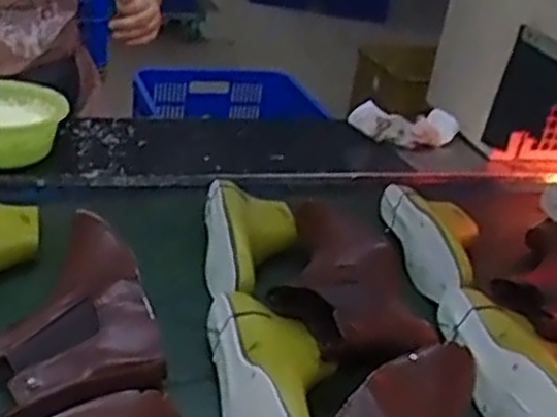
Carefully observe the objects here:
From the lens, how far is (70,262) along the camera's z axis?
84.0 cm

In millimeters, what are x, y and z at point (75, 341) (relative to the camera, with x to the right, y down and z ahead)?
(-190, 125, 739)

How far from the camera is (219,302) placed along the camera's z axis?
82.3cm

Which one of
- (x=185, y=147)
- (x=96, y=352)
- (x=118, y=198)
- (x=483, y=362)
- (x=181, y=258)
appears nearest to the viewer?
(x=96, y=352)

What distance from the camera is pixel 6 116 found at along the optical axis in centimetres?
109.6

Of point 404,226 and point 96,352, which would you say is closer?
point 96,352

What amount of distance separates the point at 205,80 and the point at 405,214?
1.095m

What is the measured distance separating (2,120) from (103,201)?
191 mm

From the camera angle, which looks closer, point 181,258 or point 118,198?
point 181,258

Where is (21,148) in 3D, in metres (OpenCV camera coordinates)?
(-0.353, -0.082, 1.083)

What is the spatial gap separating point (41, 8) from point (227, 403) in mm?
768

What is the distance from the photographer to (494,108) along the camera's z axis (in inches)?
52.64

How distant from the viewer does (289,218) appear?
3.418ft

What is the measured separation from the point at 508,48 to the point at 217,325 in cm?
73.9

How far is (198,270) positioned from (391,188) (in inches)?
13.05

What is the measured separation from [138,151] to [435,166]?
0.493 meters

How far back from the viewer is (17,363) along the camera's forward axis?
71.4 centimetres

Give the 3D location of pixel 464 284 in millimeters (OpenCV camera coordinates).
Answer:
(216, 89, 936)

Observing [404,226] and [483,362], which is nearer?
[483,362]

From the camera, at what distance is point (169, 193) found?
1100mm

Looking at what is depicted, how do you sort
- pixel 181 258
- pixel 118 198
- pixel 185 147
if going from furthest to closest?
1. pixel 185 147
2. pixel 118 198
3. pixel 181 258

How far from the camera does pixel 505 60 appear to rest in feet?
4.261

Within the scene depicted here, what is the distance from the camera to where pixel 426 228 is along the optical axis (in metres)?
1.027
